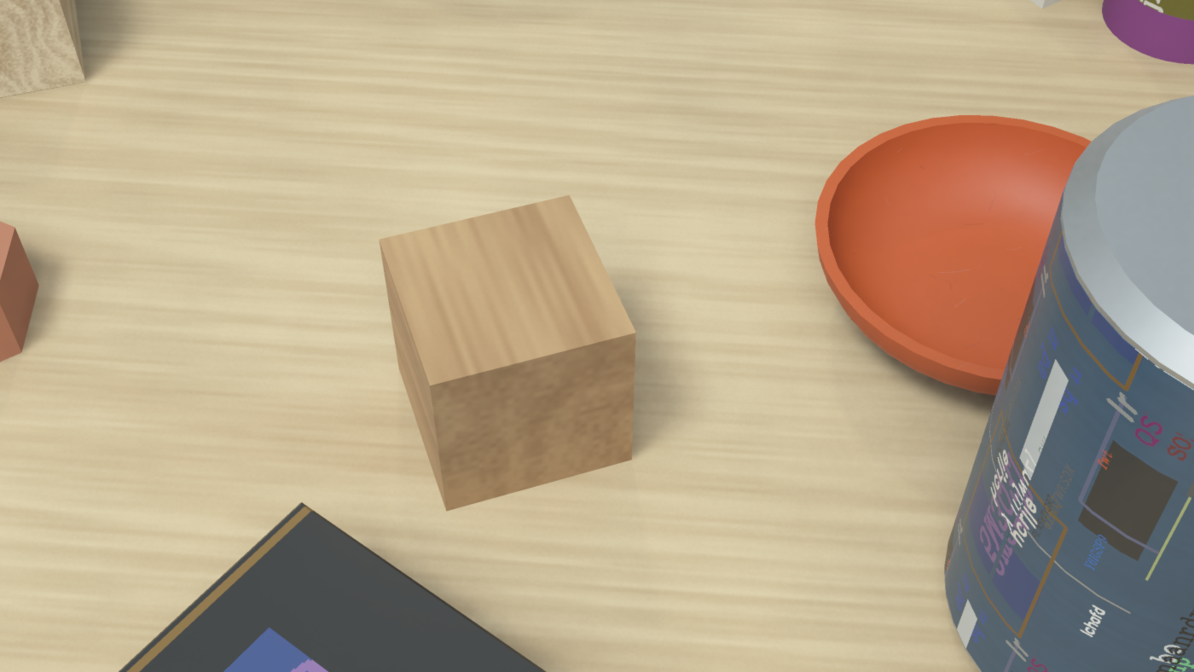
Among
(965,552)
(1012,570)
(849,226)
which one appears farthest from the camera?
(849,226)

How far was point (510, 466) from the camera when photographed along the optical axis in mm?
314

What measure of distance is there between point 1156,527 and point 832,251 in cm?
13.4

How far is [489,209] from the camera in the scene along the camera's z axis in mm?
381

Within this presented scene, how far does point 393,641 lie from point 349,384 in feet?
0.299

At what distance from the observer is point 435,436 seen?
300mm

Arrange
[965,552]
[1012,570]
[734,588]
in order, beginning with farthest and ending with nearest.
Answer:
[734,588], [965,552], [1012,570]

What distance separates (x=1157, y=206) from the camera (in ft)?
0.730

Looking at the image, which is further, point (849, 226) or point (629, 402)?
point (849, 226)

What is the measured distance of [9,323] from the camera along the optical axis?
34.0 centimetres

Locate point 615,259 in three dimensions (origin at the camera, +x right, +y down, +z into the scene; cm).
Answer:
(0.5, -1.9, 36.9)

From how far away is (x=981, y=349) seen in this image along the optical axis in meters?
0.344

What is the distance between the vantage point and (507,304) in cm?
30.0

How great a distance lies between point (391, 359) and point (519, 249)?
0.178 ft

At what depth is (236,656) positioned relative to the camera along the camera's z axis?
263 mm

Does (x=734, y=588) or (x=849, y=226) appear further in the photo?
(x=849, y=226)

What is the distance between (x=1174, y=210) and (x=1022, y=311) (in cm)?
13.1

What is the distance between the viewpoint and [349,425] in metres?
0.334

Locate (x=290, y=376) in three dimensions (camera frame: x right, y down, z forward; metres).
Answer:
(-0.072, 0.010, 0.343)

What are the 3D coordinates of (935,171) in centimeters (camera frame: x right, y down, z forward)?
(8.7, -4.2, 37.3)

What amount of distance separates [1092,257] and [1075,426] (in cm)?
2.8

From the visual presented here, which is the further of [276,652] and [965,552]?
[965,552]

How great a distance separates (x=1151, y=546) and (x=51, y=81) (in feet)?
1.049
